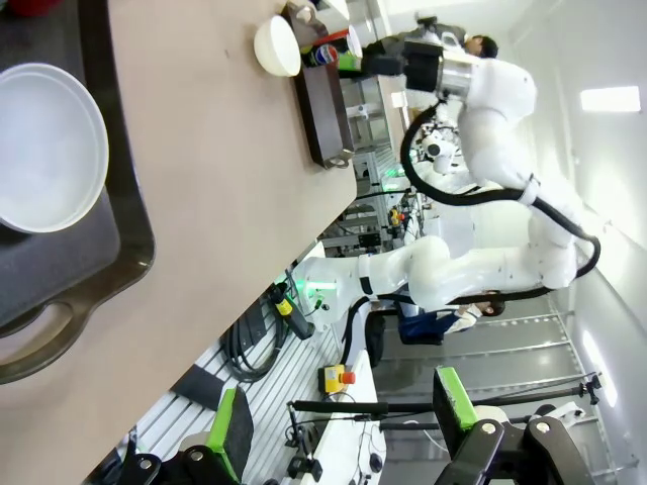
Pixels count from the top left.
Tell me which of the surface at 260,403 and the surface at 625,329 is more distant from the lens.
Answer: surface at 625,329
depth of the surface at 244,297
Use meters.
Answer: 0.52
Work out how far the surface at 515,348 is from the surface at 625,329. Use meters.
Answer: 1.26
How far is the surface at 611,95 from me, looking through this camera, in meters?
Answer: 2.20
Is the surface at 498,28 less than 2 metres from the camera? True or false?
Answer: False.
